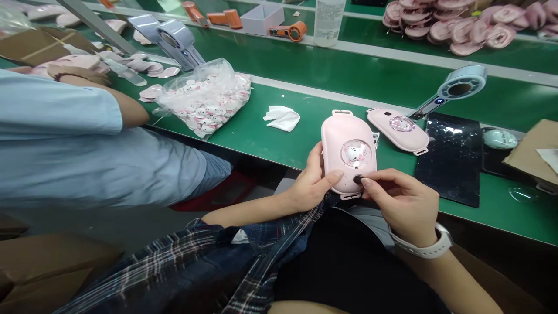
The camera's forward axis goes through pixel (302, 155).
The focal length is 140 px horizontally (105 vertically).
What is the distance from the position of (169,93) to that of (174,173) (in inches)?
12.02

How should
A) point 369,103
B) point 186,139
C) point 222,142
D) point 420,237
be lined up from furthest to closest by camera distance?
point 186,139 > point 369,103 > point 222,142 > point 420,237

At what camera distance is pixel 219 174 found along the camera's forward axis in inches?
19.66

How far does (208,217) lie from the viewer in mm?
257

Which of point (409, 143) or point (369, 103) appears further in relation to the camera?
point (369, 103)

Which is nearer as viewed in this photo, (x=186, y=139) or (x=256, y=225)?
(x=256, y=225)

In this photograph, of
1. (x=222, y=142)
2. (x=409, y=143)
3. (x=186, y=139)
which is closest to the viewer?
(x=409, y=143)

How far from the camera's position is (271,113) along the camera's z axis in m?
0.376

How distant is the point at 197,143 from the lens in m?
0.531

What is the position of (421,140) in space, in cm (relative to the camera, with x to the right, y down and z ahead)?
(28.7, -4.9, 32.8)

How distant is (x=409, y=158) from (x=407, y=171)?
0.043 meters

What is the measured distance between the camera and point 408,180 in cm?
17.0

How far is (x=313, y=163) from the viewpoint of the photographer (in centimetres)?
20.4

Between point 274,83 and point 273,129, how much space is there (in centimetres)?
23.7

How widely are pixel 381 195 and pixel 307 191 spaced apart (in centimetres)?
9.7

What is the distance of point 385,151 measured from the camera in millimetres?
336

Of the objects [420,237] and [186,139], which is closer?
[420,237]

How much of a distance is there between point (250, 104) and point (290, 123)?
16.0cm

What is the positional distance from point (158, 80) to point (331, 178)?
0.702 meters

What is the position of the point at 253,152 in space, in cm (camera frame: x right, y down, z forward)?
(-12.4, -1.0, 34.2)

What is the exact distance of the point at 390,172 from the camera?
0.184 meters

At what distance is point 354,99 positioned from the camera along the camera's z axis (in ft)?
1.346

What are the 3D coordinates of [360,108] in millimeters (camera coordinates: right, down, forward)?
(166, -182, 395)
